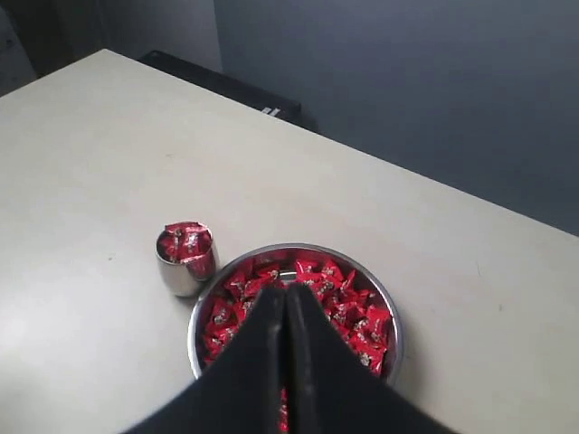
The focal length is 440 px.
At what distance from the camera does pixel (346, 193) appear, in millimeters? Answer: roughly 700 mm
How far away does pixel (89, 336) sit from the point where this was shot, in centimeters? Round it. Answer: roughly 52 cm
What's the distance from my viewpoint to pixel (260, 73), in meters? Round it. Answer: roughly 1.28 m
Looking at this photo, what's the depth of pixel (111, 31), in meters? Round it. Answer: roughly 1.67 m
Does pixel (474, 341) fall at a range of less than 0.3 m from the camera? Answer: no
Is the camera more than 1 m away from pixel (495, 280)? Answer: no
